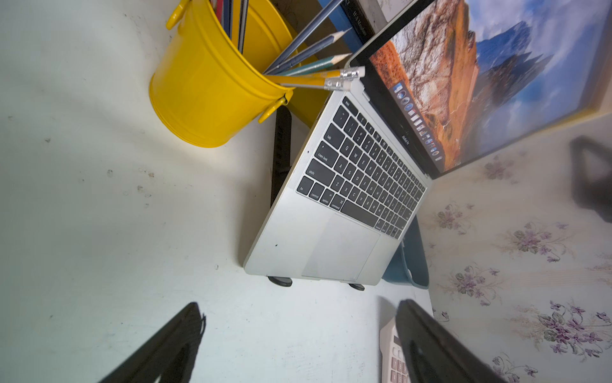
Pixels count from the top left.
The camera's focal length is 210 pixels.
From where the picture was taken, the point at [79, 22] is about 7.0 in away.
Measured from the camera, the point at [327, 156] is 8.7 in away.
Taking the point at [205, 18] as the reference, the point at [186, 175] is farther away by 2.8 in.
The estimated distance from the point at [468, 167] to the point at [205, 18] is 38.6 in.
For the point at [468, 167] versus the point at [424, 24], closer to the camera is the point at [424, 24].
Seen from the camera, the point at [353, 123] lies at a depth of 8.9 in.
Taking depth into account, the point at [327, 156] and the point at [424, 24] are 5.2 in apart.
